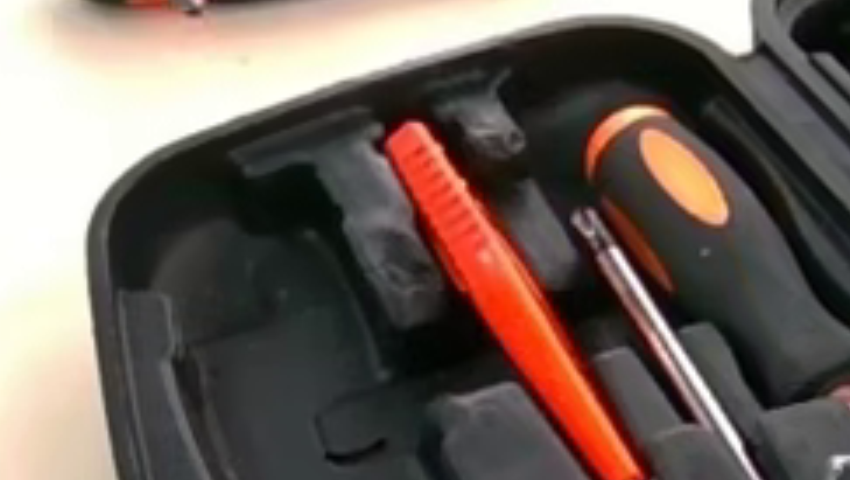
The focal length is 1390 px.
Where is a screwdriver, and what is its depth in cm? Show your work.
Pixel: (704, 240)
Endpoints: (705, 317), (787, 246)
Span in pixels = sqrt((787 - 705)^2 + (317 - 246)^2) = 108 px
Actual span: about 2.0 cm
Depth = focal length * actual span / span in pixels = 1390 * 2.0 / 108 = 25.7 cm
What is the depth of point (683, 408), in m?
0.240
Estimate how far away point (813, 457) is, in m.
0.223
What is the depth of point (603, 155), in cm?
28.0
